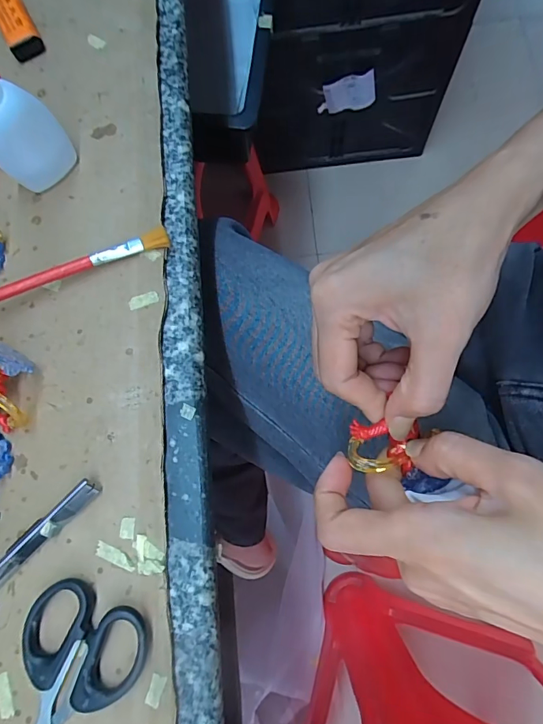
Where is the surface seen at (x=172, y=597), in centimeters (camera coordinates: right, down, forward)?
(-5.5, 13.1, 23.9)

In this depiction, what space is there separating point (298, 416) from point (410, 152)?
1.007 meters

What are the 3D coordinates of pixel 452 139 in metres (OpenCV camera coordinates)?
(0.458, -0.564, 1.148)

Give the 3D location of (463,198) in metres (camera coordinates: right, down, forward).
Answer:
(0.080, -0.068, 0.187)

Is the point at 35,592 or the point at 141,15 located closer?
the point at 35,592

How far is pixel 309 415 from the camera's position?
0.334 m

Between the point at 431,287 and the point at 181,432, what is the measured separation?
16.1 cm

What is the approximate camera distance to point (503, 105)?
118.9 centimetres

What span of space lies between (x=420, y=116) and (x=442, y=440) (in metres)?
1.033

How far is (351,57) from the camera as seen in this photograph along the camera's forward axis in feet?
2.762

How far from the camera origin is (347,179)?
3.870ft

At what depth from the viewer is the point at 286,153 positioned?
1.074 metres

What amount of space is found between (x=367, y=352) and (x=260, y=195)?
84.3 centimetres

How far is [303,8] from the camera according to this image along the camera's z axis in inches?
29.62

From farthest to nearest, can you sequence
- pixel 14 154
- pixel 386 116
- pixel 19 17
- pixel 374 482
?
pixel 386 116 > pixel 19 17 > pixel 14 154 > pixel 374 482

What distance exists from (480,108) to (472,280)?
4.160 ft

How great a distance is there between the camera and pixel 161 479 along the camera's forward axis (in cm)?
25.0

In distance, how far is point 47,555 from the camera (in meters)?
0.242

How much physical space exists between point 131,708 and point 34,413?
0.168m

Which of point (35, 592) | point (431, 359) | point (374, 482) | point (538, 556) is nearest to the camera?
point (538, 556)

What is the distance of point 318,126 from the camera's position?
100.4cm

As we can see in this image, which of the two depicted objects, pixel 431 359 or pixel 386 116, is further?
pixel 386 116

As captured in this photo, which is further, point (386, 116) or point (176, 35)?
point (386, 116)
